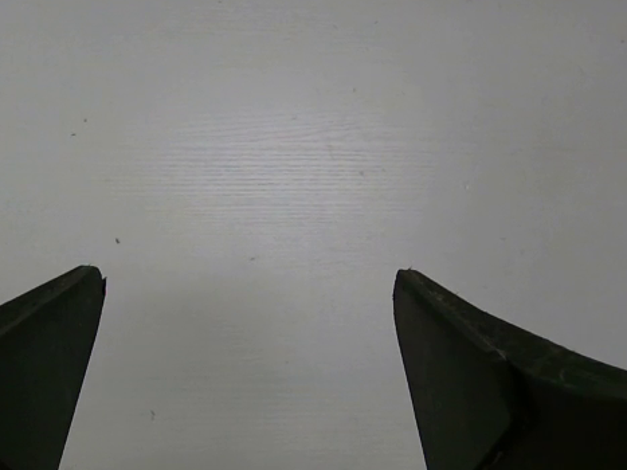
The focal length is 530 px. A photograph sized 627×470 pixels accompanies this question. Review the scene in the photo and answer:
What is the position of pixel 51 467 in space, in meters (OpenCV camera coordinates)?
(-0.059, 0.053, 0.115)

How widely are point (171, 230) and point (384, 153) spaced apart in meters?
0.19

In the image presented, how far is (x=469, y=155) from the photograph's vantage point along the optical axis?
464 mm

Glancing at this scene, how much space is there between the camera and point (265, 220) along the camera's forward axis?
1.413 feet

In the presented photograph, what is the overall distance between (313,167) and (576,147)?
23.4 cm

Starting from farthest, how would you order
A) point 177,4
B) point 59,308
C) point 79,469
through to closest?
point 177,4
point 79,469
point 59,308

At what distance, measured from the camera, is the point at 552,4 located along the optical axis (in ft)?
1.62

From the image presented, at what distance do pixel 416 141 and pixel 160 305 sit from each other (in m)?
0.25

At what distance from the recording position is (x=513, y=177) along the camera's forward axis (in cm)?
46.8

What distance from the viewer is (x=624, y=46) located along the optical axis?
500 mm

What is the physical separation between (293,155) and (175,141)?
0.10 m

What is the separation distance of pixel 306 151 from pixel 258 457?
0.812 ft

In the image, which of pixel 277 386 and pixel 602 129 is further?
pixel 602 129

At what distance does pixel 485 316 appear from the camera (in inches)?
4.19

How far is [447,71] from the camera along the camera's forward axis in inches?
18.53

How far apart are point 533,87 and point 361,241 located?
21.0 cm

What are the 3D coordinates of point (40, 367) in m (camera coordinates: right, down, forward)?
(-0.058, 0.028, 0.108)

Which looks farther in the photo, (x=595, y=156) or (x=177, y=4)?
(x=595, y=156)

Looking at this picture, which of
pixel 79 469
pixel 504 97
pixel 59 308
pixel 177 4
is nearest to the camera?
pixel 59 308

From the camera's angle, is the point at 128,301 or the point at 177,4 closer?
the point at 128,301

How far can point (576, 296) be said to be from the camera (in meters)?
0.46

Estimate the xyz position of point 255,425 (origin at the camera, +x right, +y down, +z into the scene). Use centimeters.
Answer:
(-4.5, 14.8, 41.1)

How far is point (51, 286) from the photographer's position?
0.12 meters
